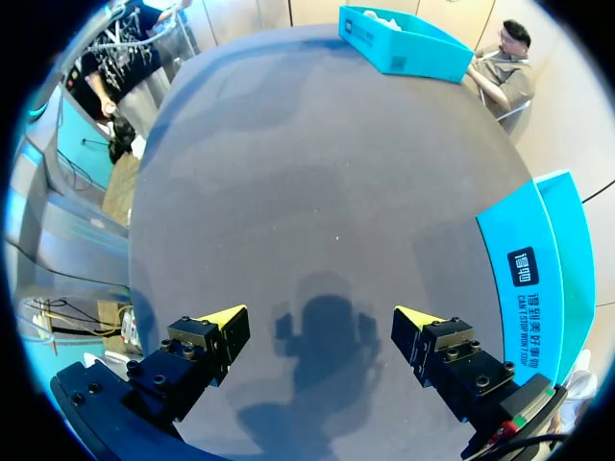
> How far from the spot at (x=308, y=76) is the spot at (x=463, y=116)? I need it in cm.
Roughly 39.1 cm
> From where the camera sits, does the spot at (x=308, y=76) lie nearer than the spot at (x=305, y=273)? (yes/no)
No
> So how far away from us is the spot at (x=273, y=399) in this picture? I need it in cm.
Roughly 20.9 cm
> Using depth, how far is the spot at (x=285, y=227) from the spot at (x=305, y=273)? I need it in cm.
Roughly 6.8 cm
> What's the depth to the spot at (x=390, y=279)? I need it in cm.
Roughly 25.3 cm
> What's the camera depth reading for the spot at (x=194, y=342)? I need it in cm.
Roughly 6.1 cm
> How far away from the viewer does the spot at (x=285, y=227) sit? I need it in cm.
Roughly 27.3 cm
